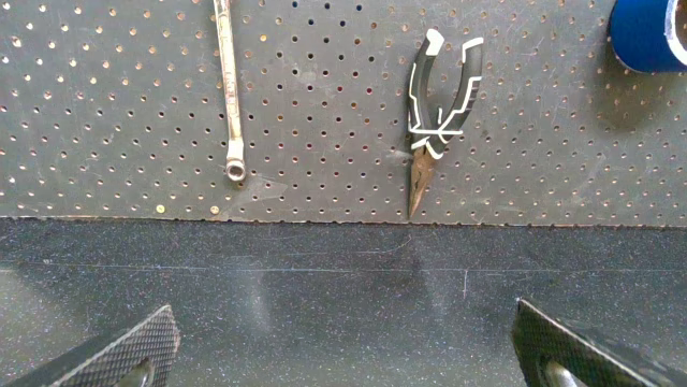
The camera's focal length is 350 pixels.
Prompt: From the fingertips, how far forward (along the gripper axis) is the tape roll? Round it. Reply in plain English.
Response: For the fingertips to be even with the tape roll, the arm must advance 0.24 m.

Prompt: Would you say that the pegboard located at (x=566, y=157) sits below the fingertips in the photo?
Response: No.

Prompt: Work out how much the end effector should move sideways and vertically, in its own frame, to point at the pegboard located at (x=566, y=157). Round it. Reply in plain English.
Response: Aligning the claw with the pegboard located at (x=566, y=157) in the tool frame takes 0.21 m to the right and 0.04 m down.

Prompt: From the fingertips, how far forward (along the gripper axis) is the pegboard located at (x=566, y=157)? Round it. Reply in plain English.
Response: For the fingertips to be even with the pegboard, the arm must advance 0.26 m.

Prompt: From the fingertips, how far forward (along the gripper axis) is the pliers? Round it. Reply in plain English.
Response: For the fingertips to be even with the pliers, the arm must advance 0.21 m.

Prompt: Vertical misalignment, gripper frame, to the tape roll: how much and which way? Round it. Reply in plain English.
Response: In the end effector frame, the vertical misalignment between the approach axis and the tape roll is 0.07 m up.

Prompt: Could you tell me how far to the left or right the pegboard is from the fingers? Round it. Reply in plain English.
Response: Taken left-right from the claw, the pegboard is located 0.21 m to the right.

